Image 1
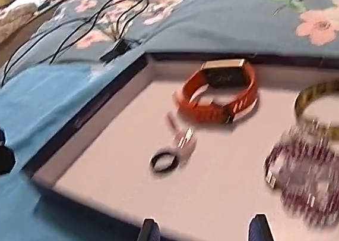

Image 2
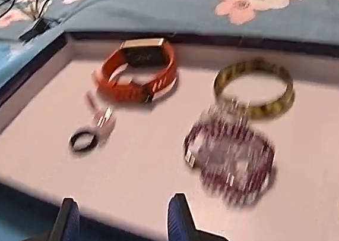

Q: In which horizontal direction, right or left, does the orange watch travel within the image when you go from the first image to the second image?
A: Left
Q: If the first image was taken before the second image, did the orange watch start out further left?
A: No
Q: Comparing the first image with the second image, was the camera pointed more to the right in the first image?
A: No
